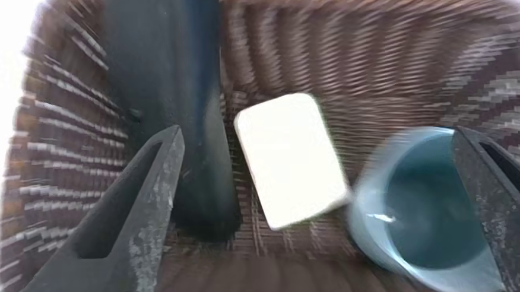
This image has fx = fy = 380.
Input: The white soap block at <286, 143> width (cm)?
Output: 6.4 cm
